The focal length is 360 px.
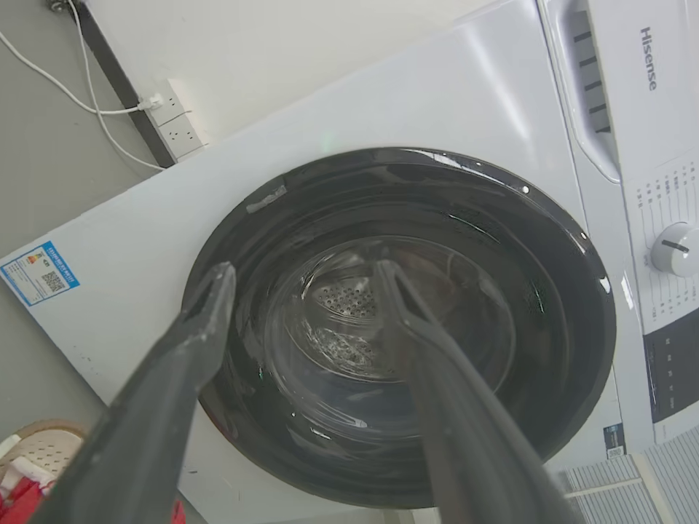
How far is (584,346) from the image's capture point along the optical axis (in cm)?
41.1

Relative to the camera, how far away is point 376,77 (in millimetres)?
348

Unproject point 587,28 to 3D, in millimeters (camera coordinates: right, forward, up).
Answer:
(219, 331, 215)

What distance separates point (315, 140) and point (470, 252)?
20.5 cm

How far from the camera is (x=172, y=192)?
40.2 cm

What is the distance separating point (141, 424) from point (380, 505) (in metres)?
0.548

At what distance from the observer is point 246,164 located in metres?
0.383

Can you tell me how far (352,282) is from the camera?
0.476m

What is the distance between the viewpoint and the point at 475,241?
39.1 centimetres

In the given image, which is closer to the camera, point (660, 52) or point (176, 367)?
point (176, 367)

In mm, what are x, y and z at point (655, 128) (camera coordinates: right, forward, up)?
(308, 372, 135)

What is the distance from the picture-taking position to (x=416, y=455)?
1.661 ft

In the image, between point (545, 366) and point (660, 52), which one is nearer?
point (660, 52)

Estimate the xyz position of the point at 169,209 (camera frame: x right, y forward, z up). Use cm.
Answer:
(-21.8, 41.1, 6.3)

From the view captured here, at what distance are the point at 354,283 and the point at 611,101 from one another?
33.2cm

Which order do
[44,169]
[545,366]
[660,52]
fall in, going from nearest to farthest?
[660,52] → [545,366] → [44,169]

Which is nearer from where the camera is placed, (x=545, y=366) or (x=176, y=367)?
(x=176, y=367)

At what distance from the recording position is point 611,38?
0.335 m

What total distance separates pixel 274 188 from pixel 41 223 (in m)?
0.502

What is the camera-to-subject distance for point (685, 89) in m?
0.356

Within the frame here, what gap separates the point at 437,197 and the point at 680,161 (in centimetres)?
26.0

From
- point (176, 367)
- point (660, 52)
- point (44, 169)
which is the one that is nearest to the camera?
point (176, 367)

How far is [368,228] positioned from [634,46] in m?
0.302
